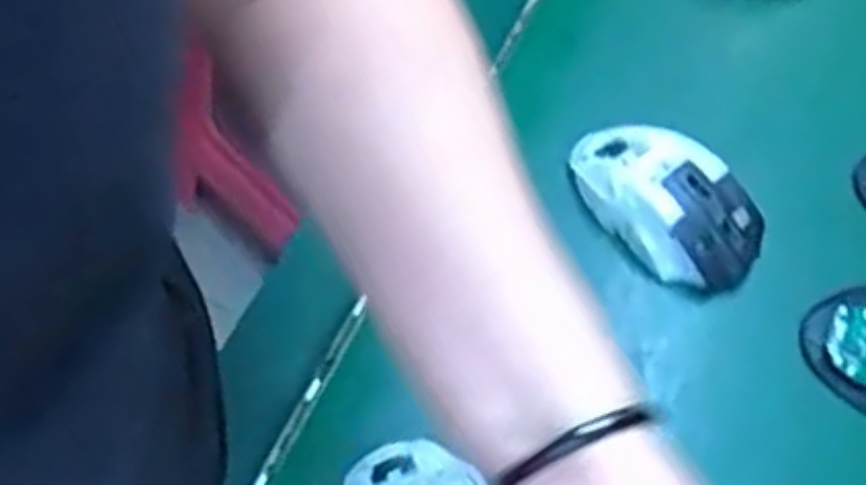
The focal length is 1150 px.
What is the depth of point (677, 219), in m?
0.617
